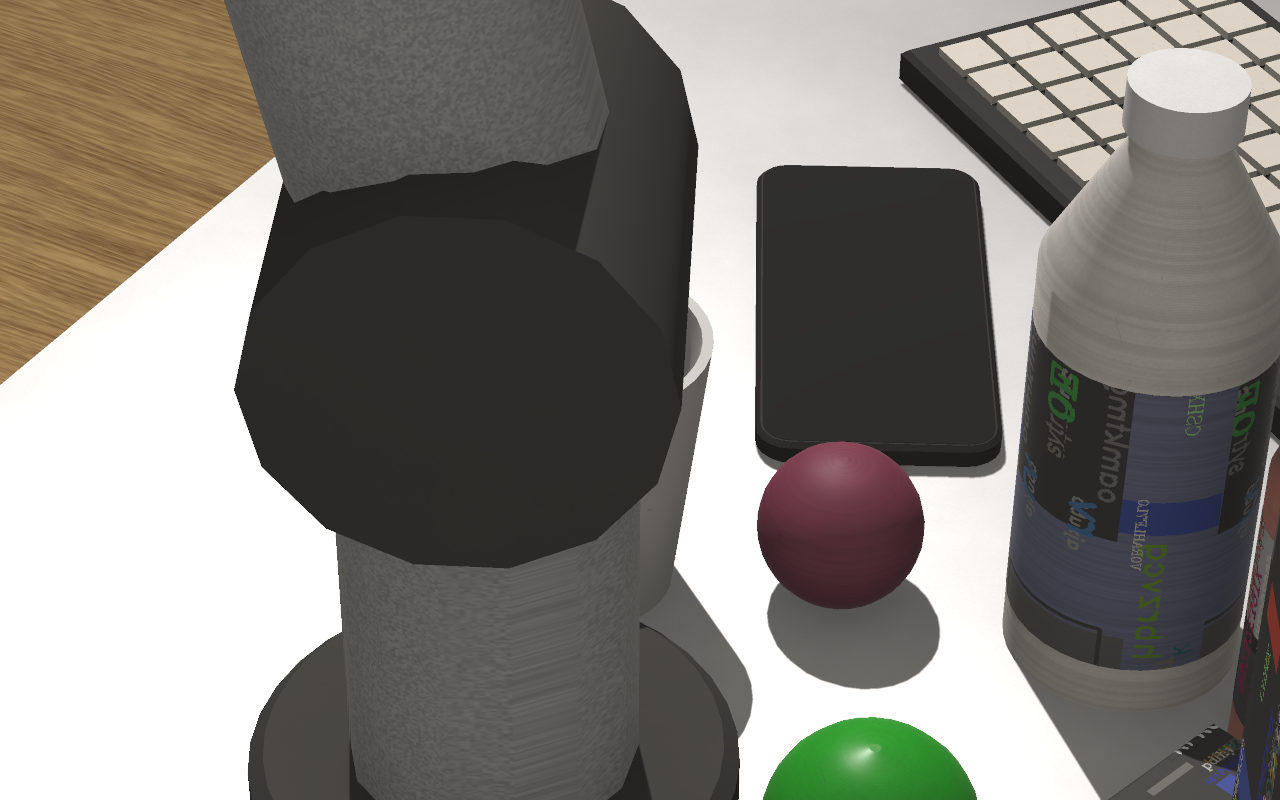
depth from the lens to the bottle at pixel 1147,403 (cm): 79.7
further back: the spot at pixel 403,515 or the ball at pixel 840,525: ball at pixel 840,525
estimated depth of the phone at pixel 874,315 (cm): 99.0
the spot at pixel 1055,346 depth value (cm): 80.7
